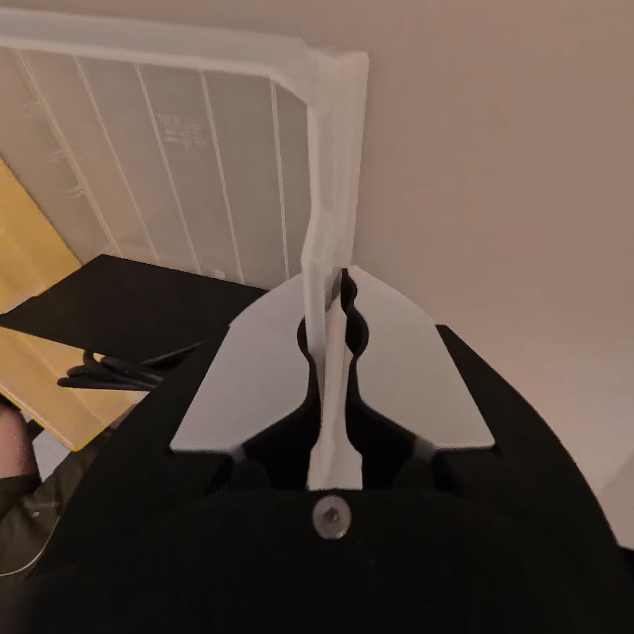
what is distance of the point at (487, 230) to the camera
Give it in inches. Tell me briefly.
Roughly 6.1 inches.
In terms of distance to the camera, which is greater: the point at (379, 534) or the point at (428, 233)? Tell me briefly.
Probably the point at (428, 233).
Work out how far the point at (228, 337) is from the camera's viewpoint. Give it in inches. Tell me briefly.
Somewhere near 3.7 inches.
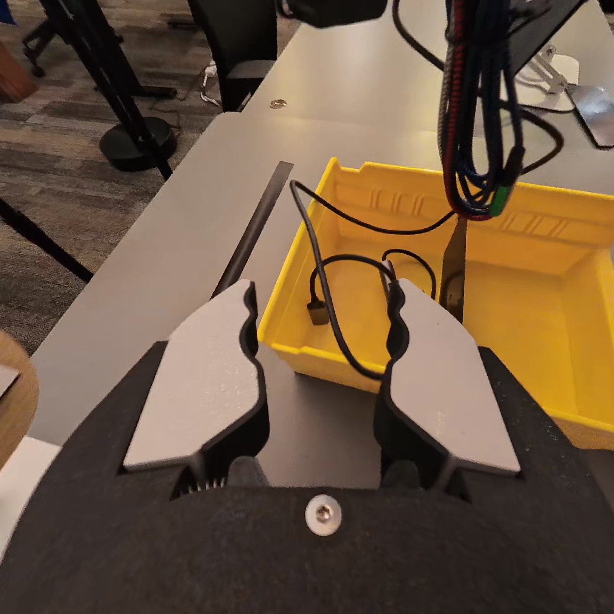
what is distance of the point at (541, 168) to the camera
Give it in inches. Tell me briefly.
Roughly 16.5 inches.
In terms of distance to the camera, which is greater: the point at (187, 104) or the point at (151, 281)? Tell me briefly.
Probably the point at (187, 104).
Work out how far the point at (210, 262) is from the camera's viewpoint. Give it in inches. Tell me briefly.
Somewhere near 15.3 inches.
